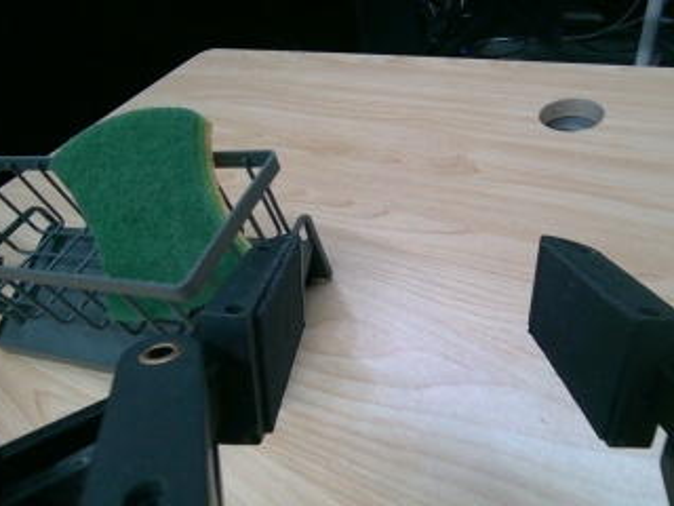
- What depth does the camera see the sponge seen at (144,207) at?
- 9.1 inches.
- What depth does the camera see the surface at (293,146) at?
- 17.4 inches.
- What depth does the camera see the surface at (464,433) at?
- 8.4 inches.
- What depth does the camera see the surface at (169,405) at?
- 2.4 inches.
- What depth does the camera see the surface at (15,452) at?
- 2.6 inches.
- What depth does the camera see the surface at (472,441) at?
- 8.3 inches.
